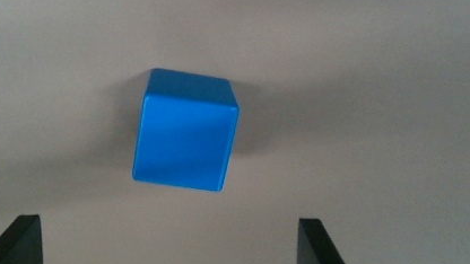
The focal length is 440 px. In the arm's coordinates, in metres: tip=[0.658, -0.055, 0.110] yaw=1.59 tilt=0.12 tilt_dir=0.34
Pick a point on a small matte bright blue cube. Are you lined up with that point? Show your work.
Small matte bright blue cube: pixel (189, 120)
Spot straight below the gripper: (175, 154)
Error right in the image ≈ 0.007 m
Error up in the image ≈ 0.019 m
Image right, in the arm's axes = (cos(yaw), sin(yaw)) = (cos(1.59), sin(1.59)) = (-0.019, 1.000)
Image up, in the arm's axes = (-sin(yaw), cos(yaw)) = (-1.000, -0.019)
Move = error right × image right + error up × image up = 0.007 × (-0.019, 1.000) + 0.019 × (-1.000, -0.019) = (-0.019, 0.007) m
Goal = tip + move = (0.658, -0.055) + (-0.019, 0.007) = (0.639, -0.048) m
Distance to move = √((-0.019)² + 0.007²) = 0.02025 m
Lined up (within 0.02 m)? 0.02025 ≥ 0.02, so no
